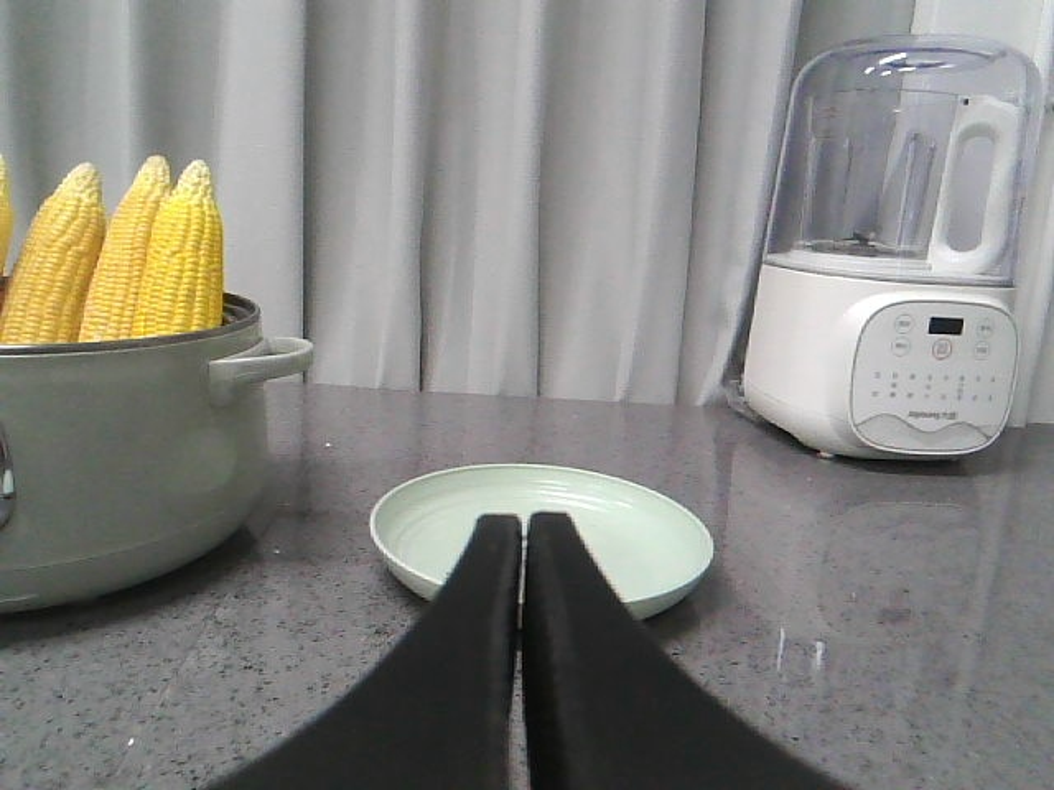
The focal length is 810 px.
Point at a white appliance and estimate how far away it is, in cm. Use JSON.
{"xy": [883, 341], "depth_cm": 68.0}
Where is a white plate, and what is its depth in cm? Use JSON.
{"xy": [652, 550], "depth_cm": 48.7}
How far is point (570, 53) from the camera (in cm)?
82.1
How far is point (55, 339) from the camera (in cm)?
49.6
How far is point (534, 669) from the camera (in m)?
0.093
